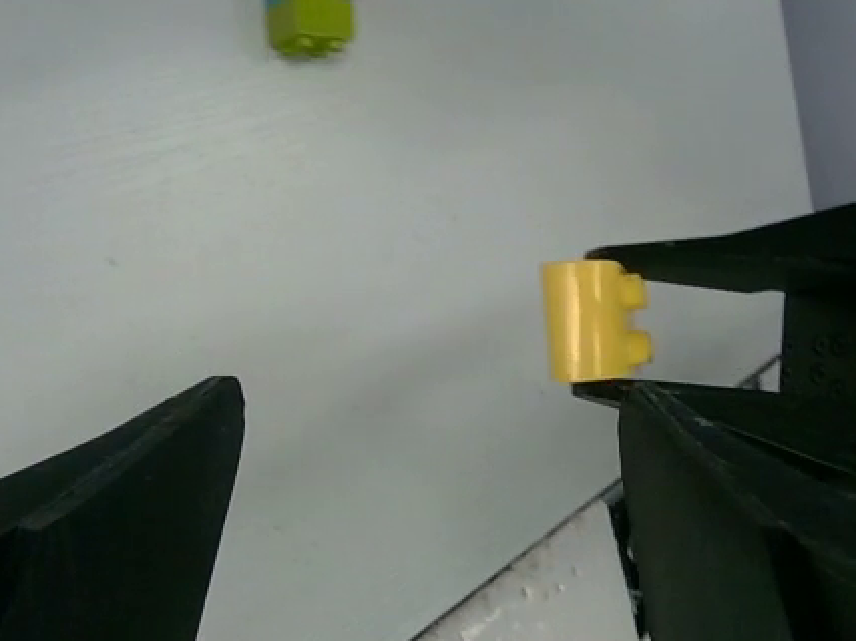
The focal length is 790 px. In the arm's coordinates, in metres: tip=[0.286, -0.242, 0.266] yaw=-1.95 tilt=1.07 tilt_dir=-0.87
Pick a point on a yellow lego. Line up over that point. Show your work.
Yellow lego: at (593, 298)
Where the gripper would land: (73, 344)
Error right in the image ≈ 0.067 m
Error up in the image ≈ 0.019 m
Image right, in the arm's axes = (cos(yaw), sin(yaw)) = (cos(-1.95), sin(-1.95)) = (-0.370, -0.929)
Image up, in the arm's axes = (-sin(yaw), cos(yaw)) = (0.929, -0.370)
Move = error right × image right + error up × image up = 0.067 × (-0.370, -0.929) + 0.019 × (0.929, -0.370) = (-0.007, -0.069) m
Target = tip + move = (0.286, -0.242) + (-0.007, -0.069) = (0.279, -0.311) m
Length of the move = √((-0.007)² + (-0.069)²) = 0.069 m
Lined up already (within 0.02 m)? 0.069 ≥ 0.02, so no
